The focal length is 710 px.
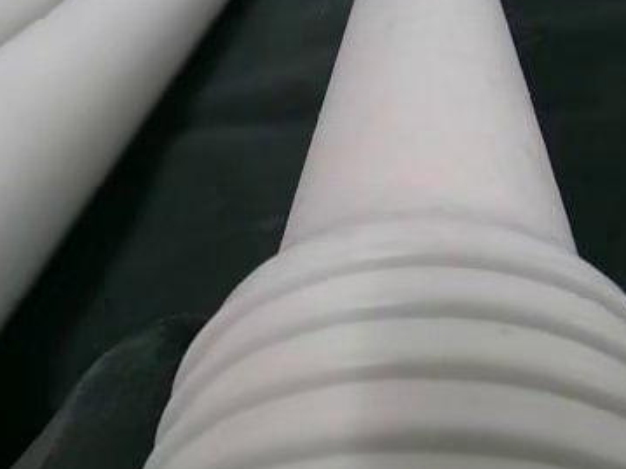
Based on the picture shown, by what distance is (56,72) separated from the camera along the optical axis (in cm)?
13.5

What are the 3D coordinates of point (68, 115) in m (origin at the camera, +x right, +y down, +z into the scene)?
(-0.044, -0.021, 0.129)

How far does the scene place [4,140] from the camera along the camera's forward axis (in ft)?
0.38

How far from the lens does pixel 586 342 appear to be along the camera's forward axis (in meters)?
0.06

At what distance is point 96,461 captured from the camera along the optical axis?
64 mm

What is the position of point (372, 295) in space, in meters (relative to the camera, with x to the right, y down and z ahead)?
(0.005, 0.005, 0.062)

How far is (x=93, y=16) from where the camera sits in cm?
15.4

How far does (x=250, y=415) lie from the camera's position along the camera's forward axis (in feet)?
0.20

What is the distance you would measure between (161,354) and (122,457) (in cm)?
1.4

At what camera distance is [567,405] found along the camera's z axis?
57 millimetres

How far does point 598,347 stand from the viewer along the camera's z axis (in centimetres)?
6.2

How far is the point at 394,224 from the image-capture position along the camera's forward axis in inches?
2.68

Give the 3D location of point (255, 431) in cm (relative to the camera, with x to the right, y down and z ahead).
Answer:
(-0.5, 1.6, 5.9)

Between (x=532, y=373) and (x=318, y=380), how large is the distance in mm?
18

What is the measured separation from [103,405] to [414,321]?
0.03 meters
